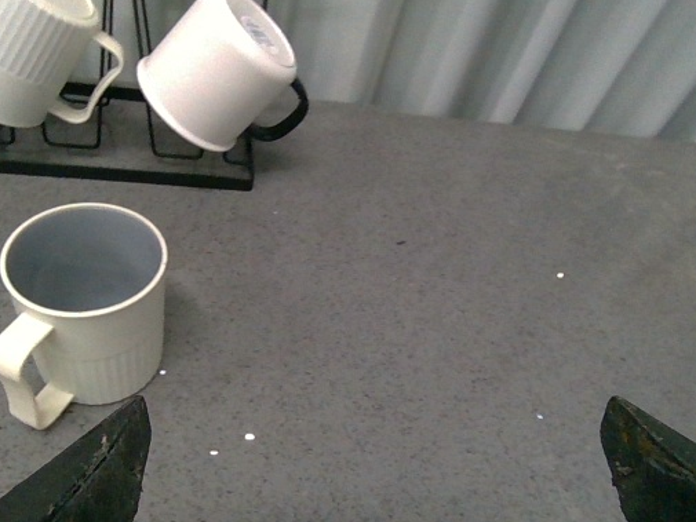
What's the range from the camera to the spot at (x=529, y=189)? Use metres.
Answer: 0.628 metres
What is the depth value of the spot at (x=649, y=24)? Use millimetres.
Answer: 657 millimetres
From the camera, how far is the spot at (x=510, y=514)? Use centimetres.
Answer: 34.0 centimetres
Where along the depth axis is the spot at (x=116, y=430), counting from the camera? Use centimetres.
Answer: 8.2 centimetres
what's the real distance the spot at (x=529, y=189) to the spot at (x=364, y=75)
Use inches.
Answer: 9.1 inches
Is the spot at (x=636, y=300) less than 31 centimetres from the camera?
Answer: No
